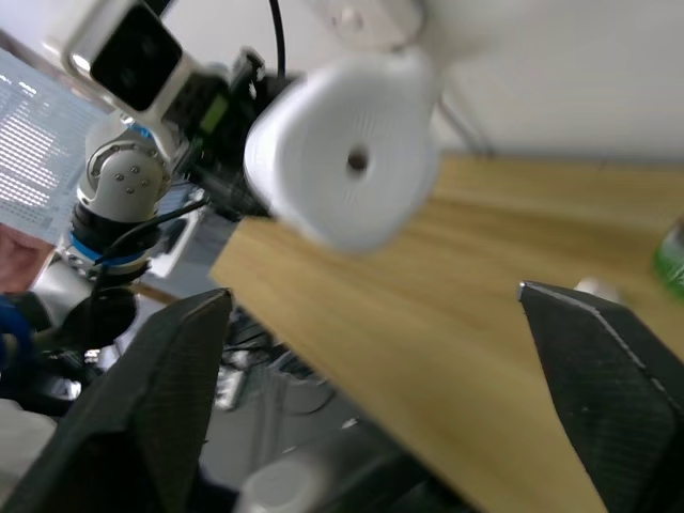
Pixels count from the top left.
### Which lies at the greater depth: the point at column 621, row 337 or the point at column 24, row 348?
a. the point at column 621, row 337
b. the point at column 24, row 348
b. the point at column 24, row 348

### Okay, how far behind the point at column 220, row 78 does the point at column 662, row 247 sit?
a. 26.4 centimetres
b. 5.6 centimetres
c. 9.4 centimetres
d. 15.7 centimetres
c. 9.4 centimetres

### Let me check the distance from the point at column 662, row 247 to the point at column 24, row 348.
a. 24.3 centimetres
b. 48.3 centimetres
b. 48.3 centimetres

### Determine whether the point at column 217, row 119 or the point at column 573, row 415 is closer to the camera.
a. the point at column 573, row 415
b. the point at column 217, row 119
a. the point at column 573, row 415

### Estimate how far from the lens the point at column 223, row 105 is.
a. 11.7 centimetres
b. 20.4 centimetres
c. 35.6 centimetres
b. 20.4 centimetres

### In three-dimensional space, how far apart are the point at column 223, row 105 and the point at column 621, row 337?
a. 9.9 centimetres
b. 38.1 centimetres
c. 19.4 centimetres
c. 19.4 centimetres

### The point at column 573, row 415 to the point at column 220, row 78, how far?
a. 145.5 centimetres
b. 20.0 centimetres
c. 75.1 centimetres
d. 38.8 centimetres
b. 20.0 centimetres

